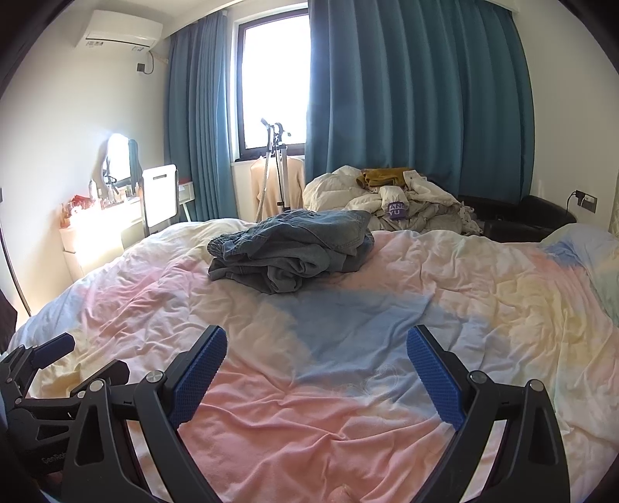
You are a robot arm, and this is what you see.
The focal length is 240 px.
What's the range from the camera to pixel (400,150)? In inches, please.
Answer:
55.2 in from the camera.
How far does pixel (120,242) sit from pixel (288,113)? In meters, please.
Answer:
Estimated: 1.538 m.
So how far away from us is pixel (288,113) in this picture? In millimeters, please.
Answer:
Roughly 1603 mm from the viewpoint.
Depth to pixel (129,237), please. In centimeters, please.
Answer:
Maybe 121.1 cm.
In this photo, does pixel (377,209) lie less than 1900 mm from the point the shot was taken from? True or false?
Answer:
true
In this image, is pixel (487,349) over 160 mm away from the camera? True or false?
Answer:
true
